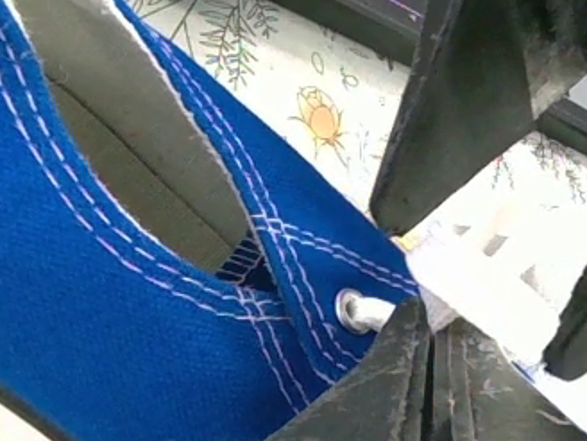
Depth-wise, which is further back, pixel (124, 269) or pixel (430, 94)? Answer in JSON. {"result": "pixel (430, 94)"}
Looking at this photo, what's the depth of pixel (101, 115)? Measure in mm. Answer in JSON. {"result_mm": 178}
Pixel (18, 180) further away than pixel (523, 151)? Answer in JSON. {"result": false}
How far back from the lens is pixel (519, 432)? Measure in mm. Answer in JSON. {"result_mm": 80}
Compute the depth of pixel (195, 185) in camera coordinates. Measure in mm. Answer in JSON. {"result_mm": 173}
